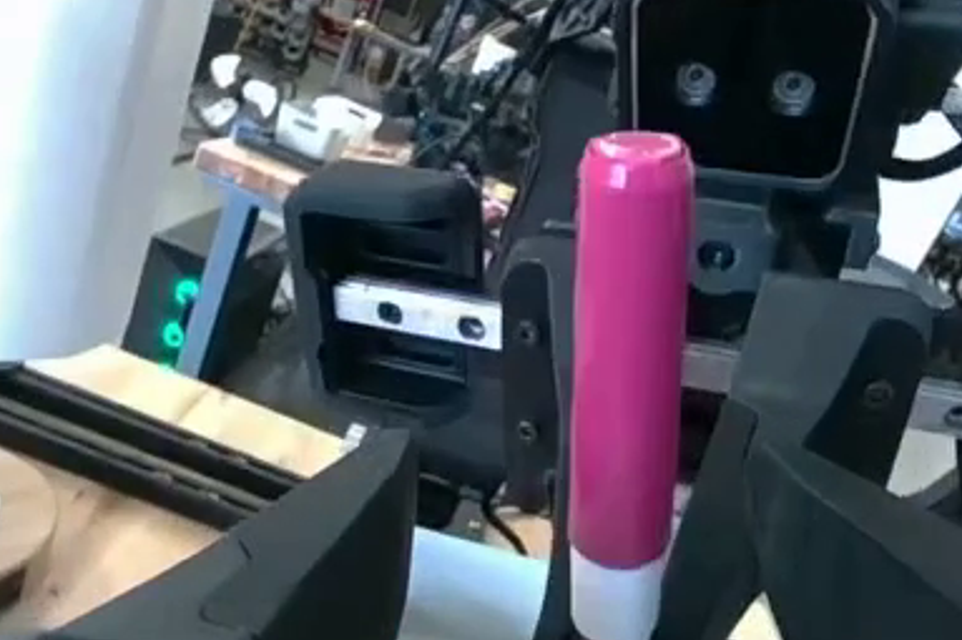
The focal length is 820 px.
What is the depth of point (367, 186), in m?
0.178
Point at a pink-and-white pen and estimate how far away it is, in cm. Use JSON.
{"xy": [634, 204], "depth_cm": 7.8}
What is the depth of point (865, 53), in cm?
14.8
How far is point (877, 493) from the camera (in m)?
0.087
